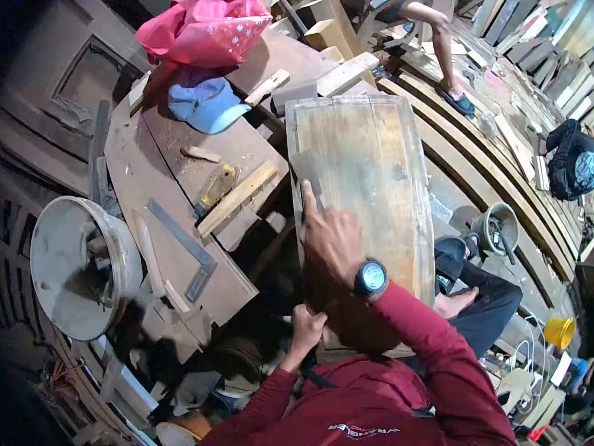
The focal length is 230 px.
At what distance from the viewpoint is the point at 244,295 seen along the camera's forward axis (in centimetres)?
43.0

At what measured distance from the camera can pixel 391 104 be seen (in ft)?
1.312

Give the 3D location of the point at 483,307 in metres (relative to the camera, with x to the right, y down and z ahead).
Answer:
(0.535, 0.255, 0.463)

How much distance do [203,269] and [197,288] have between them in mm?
46

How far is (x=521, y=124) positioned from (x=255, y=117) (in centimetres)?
219.5

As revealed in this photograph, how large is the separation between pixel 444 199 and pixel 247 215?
3.872 ft

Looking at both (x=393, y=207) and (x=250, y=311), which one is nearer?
(x=393, y=207)

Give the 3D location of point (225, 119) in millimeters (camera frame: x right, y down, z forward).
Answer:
(-172, -237, 474)

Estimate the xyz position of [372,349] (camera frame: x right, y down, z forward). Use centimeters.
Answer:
(15.8, 28.2, 42.5)

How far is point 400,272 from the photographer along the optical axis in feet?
1.337

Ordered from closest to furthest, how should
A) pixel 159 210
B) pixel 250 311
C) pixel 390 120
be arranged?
pixel 390 120, pixel 159 210, pixel 250 311

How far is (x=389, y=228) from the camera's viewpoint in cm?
41.0

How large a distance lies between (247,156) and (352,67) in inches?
12.90

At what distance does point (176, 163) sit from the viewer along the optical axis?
483 millimetres

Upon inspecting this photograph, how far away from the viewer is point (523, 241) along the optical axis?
0.959 m

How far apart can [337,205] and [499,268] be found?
1.366 meters

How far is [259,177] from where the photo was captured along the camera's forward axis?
0.428 m

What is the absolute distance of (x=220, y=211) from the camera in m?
0.429

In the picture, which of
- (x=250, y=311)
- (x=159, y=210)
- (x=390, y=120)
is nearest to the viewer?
(x=390, y=120)

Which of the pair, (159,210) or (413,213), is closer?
(413,213)

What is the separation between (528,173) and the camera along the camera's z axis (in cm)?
90.5

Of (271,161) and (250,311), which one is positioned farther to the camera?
(250,311)

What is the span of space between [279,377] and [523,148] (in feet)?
6.213
